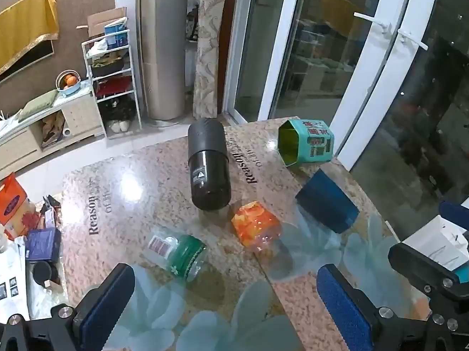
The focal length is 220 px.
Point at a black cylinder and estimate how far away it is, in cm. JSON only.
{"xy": [211, 187], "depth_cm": 33.4}
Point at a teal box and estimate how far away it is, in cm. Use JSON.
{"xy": [303, 141], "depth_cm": 38.8}
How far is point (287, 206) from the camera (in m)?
0.406
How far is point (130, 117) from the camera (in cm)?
154.1
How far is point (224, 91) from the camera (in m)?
1.612
